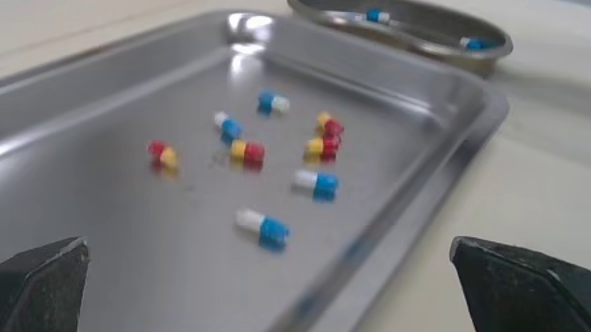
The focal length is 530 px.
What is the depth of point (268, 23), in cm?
38.6
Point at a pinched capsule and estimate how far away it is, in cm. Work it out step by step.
Position in the image: (272, 234)
Endpoints: (237, 219), (288, 240)
Span in the image = √((288 - 237)² + (240 - 219)²) = 55 px
Actual span ≈ 2.3 cm
Distance from the camera = focal length · actual span / span in the image = 530 · 2.3 / 55 = 22.2 cm
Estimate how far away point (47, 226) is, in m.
0.211
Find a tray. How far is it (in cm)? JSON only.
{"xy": [210, 331], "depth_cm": 17.5}
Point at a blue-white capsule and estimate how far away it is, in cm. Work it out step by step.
Position in the image: (323, 184)
Endpoints: (293, 181), (338, 188)
Span in the image = √((338 - 293)² + (188 - 181)²) = 46 px
Actual span ≈ 2.1 cm
Distance from the camera = focal length · actual span / span in the image = 530 · 2.1 / 46 = 24.2 cm
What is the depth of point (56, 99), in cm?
27.5
